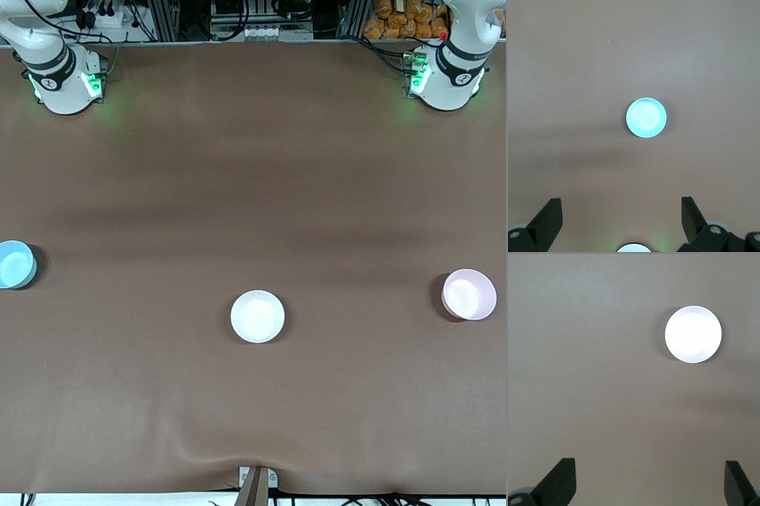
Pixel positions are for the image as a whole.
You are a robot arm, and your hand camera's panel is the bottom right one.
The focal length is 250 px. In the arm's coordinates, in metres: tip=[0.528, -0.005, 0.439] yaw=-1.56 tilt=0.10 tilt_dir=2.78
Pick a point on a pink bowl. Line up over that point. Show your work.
Pink bowl: at (694, 334)
Where the gripper would land: (669, 371)
Offset right in the picture ≈ 0.058 m
Offset up in the picture ≈ 0.084 m
Picture right, in the arm's axes = (cos(yaw), sin(yaw)) = (cos(-1.56), sin(-1.56)) = (0.011, -1.000)
Picture up, in the arm's axes = (-sin(yaw), cos(yaw)) = (1.000, 0.011)
Move = offset right * picture right + offset up * picture up = 0.058 * (0.011, -1.000) + 0.084 * (1.000, 0.011) = (0.085, -0.057) m
Goal = tip + move = (0.528, -0.005) + (0.085, -0.057) = (0.613, -0.062) m
Distance to move = sqrt(0.085^2 + (-0.057)^2) = 0.102 m
Already lined up (within 0.02 m)? 0.102 >= 0.02, so no
